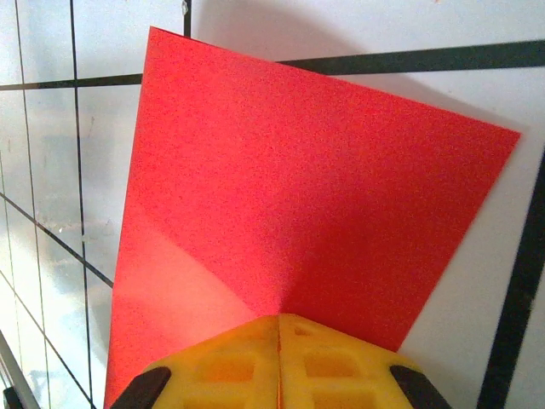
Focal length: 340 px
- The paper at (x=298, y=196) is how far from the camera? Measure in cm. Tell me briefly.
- The camera is 7.8 cm from the paper at (x=298, y=196).
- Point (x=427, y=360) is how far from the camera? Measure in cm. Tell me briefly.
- The camera is 6.9 cm from point (x=427, y=360).
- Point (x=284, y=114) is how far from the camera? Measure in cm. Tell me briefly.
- The camera is 7.6 cm from point (x=284, y=114).
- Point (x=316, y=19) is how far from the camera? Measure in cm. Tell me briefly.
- The camera is 7.7 cm from point (x=316, y=19).
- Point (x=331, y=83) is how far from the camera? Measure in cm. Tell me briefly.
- The camera is 7.0 cm from point (x=331, y=83).
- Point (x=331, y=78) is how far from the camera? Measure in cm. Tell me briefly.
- The camera is 7.0 cm from point (x=331, y=78).
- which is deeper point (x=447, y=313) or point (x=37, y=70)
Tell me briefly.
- Point (x=37, y=70) sits farther back.
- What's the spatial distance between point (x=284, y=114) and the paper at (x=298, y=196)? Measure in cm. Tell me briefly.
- approx 1.9 cm
